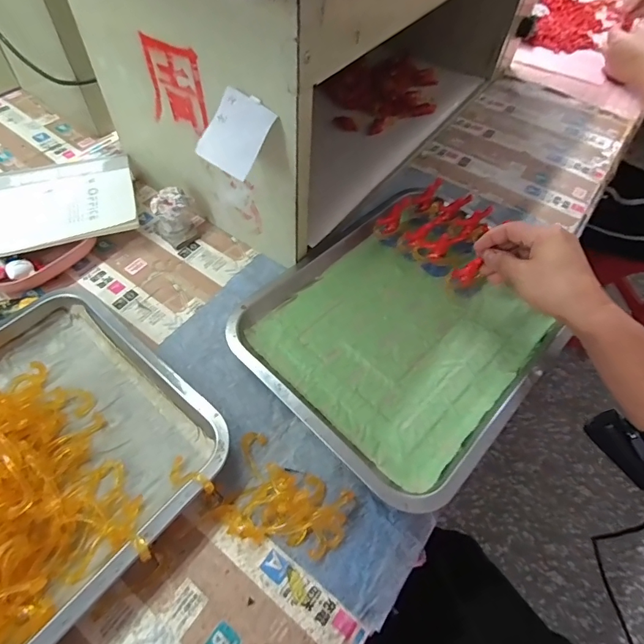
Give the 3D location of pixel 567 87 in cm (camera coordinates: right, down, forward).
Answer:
(42.5, -40.8, 72.9)

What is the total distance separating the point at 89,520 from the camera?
0.312m

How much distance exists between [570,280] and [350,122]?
41.2 centimetres

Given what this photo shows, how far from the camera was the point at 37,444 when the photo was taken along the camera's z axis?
33.5 centimetres

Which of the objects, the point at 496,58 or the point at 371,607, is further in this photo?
the point at 496,58

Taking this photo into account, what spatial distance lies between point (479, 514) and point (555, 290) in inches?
31.82

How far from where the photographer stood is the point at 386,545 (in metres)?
0.338

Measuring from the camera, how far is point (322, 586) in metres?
0.319

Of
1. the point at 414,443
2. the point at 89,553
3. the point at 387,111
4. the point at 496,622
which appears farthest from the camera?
the point at 387,111

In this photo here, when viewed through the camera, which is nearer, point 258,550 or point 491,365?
point 258,550

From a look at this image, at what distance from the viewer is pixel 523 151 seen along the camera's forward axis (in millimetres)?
640

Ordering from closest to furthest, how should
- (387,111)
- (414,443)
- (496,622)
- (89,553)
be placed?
(89,553) → (414,443) → (496,622) → (387,111)

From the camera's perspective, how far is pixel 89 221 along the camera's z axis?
0.459m

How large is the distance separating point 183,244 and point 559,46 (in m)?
0.815

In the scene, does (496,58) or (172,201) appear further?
(496,58)

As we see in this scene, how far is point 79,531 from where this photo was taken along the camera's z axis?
0.320m

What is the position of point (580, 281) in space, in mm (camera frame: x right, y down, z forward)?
(223, -36, 369)

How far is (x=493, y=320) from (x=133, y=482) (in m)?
0.385

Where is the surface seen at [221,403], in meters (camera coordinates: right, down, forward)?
(-0.093, 0.075, 0.388)

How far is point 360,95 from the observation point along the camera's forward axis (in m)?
0.665

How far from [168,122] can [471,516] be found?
1.015 m

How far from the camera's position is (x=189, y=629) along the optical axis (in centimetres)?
30.0

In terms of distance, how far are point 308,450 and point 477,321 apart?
233 millimetres
